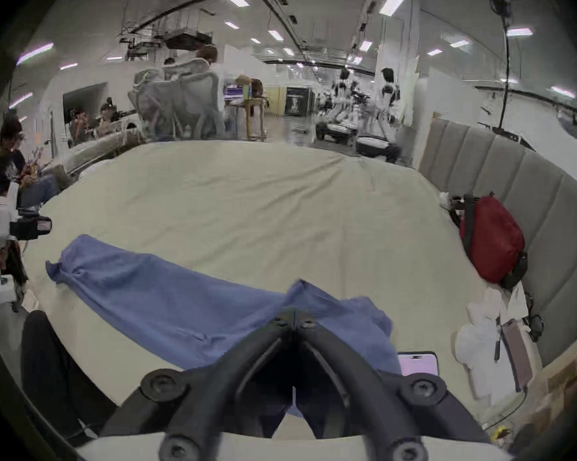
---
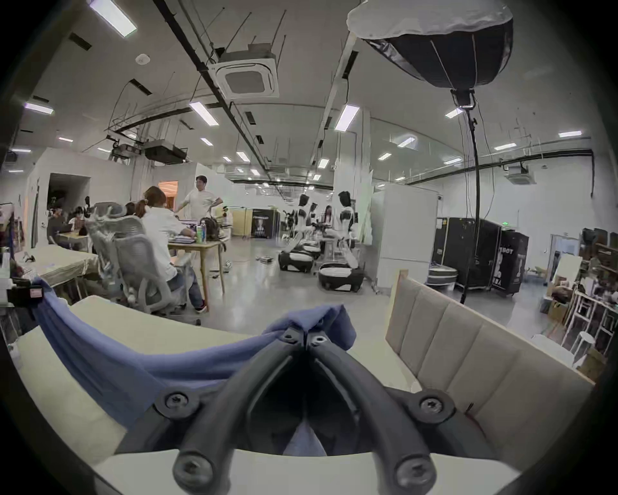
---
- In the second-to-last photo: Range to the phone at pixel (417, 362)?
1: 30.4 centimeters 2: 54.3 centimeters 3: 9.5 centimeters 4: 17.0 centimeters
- 4
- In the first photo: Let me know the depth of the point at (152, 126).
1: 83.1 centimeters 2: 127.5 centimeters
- 2
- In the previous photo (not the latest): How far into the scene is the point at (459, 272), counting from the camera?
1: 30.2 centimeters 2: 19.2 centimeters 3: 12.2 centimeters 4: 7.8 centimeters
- 1
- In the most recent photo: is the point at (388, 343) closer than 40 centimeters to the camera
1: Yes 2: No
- 2
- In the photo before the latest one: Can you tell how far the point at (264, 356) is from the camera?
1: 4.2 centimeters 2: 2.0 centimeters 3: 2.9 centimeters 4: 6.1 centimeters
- 4
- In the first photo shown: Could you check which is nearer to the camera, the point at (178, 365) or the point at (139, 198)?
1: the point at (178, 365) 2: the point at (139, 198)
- 1
